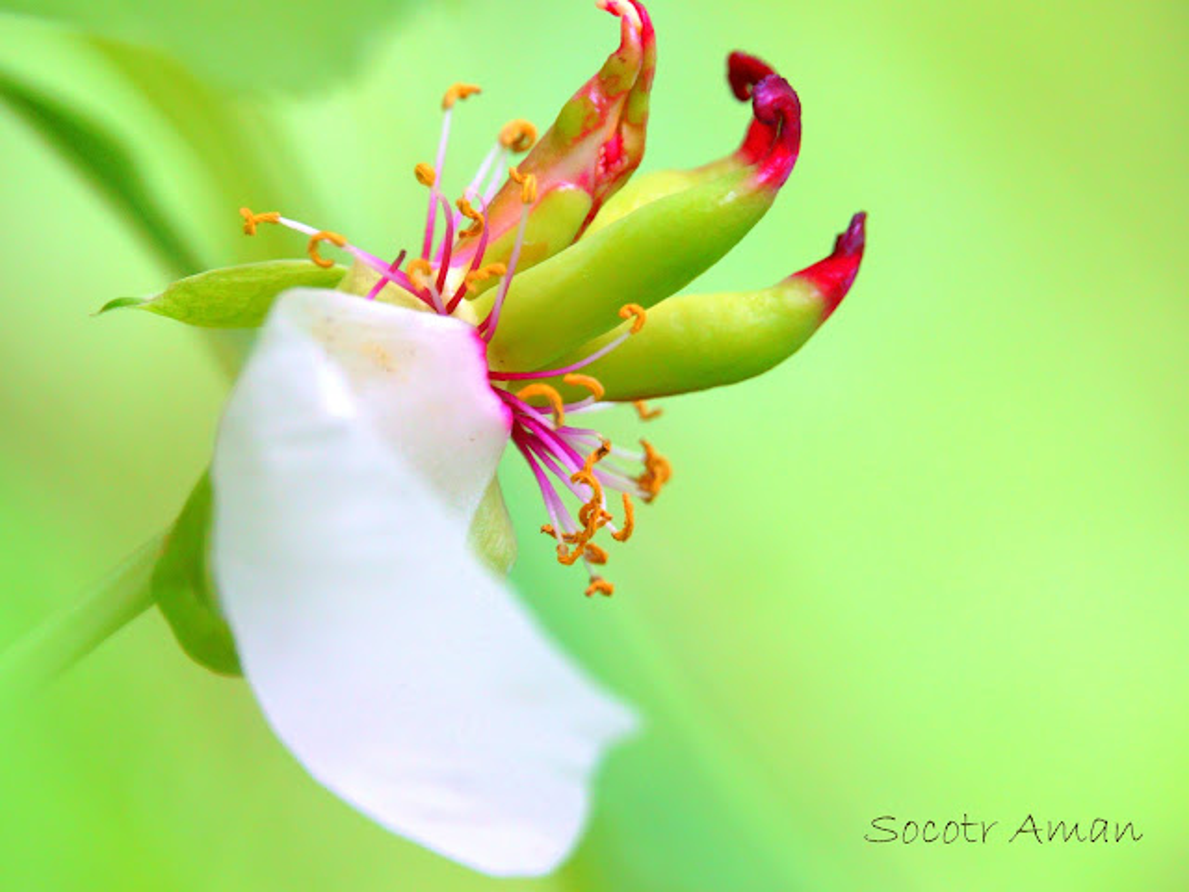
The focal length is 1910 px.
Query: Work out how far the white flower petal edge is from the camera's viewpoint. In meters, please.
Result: 0.102 m
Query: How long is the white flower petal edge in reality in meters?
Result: 0.033 m
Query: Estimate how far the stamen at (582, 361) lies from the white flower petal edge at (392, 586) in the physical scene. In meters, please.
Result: 0.032 m
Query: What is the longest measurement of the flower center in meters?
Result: 0.032 m
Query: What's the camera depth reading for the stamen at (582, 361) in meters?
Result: 0.130 m
